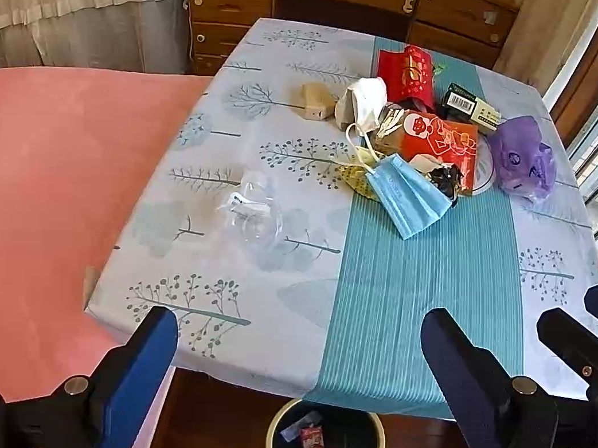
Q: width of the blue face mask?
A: Maybe 5.6 cm.
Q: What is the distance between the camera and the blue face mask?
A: Roughly 36.5 cm.
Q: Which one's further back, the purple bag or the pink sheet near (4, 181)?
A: The pink sheet is the more distant one.
